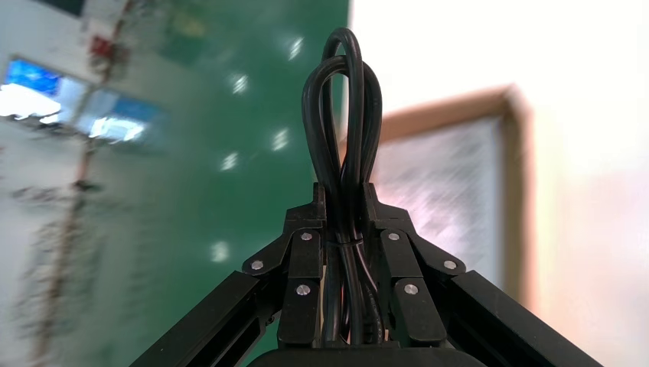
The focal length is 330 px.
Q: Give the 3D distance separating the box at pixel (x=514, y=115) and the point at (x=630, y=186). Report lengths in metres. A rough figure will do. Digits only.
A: 0.10
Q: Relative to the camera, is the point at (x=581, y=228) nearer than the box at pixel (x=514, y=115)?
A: yes
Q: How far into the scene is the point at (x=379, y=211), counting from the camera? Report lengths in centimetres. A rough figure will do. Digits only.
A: 14
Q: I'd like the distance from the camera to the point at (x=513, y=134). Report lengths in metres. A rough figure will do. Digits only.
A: 0.29
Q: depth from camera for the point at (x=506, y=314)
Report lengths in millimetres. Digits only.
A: 85
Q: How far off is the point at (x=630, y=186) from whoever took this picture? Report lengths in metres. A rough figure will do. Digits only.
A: 0.23
